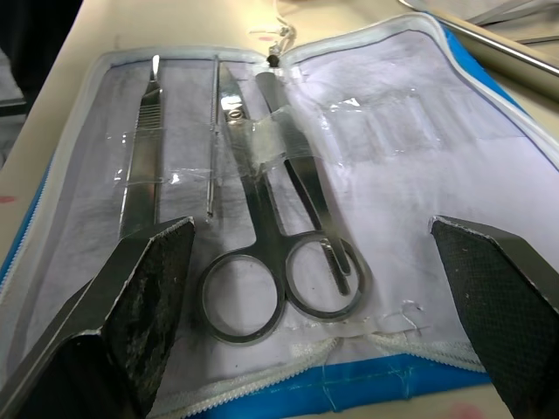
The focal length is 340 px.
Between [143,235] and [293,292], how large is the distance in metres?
0.04

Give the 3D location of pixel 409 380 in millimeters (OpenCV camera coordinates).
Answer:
(31, 41, 81)

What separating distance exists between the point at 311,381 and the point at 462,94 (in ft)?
0.41

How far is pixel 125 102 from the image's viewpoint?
0.14 m

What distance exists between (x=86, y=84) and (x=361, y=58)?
11.9cm

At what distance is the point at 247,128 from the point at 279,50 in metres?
0.06

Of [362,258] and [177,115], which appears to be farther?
[177,115]

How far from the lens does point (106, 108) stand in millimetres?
136

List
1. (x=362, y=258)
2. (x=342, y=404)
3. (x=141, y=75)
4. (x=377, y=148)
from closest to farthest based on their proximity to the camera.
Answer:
(x=342, y=404), (x=362, y=258), (x=377, y=148), (x=141, y=75)

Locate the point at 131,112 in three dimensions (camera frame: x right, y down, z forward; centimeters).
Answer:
(-5.9, -3.8, 13.6)

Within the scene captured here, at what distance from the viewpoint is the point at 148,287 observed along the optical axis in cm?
6.7

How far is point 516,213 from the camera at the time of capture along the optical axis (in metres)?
0.11

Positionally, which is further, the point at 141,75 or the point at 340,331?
the point at 141,75

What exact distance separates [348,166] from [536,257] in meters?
0.06

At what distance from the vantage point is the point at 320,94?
0.468 feet

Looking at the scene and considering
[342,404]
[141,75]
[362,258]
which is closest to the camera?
[342,404]

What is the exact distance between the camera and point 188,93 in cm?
14.6

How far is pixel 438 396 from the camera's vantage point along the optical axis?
0.262 ft

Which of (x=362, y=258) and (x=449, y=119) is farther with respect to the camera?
(x=449, y=119)

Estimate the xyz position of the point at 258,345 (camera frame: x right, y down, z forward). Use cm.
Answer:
(-0.5, 3.5, 8.6)

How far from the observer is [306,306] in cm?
9.1

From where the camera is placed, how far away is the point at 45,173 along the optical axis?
11.2 centimetres

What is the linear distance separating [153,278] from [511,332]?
72mm
